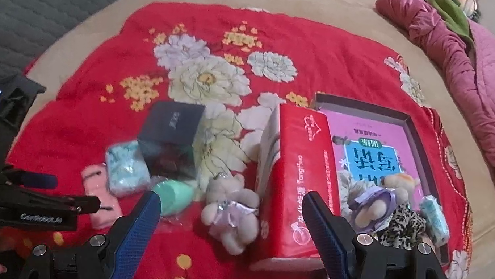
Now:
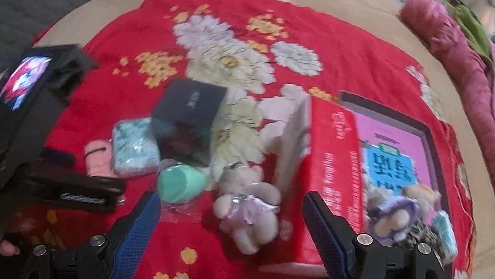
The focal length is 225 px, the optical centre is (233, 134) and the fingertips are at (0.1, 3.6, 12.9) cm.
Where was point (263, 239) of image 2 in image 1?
[247, 239]
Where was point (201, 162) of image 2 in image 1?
[189, 176]
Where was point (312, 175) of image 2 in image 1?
[285, 177]
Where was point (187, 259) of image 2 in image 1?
[183, 264]
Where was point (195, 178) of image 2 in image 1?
[183, 191]
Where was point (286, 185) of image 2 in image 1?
[264, 189]
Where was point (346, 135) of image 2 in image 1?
[316, 137]
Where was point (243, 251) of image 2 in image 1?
[230, 252]
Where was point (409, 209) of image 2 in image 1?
[386, 198]
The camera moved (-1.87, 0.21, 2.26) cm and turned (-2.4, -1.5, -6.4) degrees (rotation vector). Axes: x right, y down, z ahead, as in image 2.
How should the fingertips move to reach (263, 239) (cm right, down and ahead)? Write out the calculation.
In image 1: (247, 239)
Lens distortion: too large to triangulate
Depth by eye ≈ 17.7 cm
Right of the camera ≈ 2.6 cm
Down from the camera ≈ 9.0 cm
Offset = (right, down, depth) - fingertips = (2.6, 9.0, 17.7) - (0.1, 3.6, 12.9) = (2.5, 5.4, 4.8) cm
Between the fingers? no
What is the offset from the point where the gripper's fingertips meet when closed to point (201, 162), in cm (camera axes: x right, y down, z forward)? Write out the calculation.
In image 1: (189, 176)
Lens distortion: too large to triangulate
Depth by eye ≈ 28.2 cm
Right of the camera = (x - centre x) · depth / focal length = (201 - 233) · 28.2 / 225 = -4.0 cm
Down from the camera = (y - centre y) · depth / focal length = (162 - 134) · 28.2 / 225 = 3.5 cm
Offset = (right, down, depth) - fingertips = (-4.0, 3.5, 28.2) - (0.1, 3.6, 12.9) = (-4.1, -0.1, 15.3) cm
Between the fingers? no
